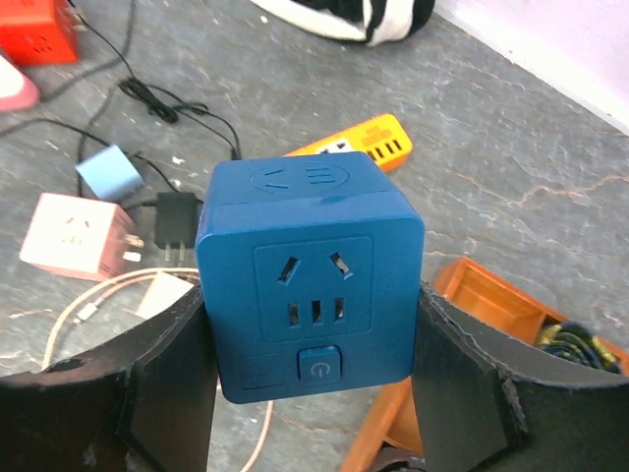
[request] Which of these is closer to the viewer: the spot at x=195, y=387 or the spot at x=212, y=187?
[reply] the spot at x=195, y=387
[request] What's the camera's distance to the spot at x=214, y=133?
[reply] 44.4 centimetres
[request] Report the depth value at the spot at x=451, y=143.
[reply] 47.7 centimetres
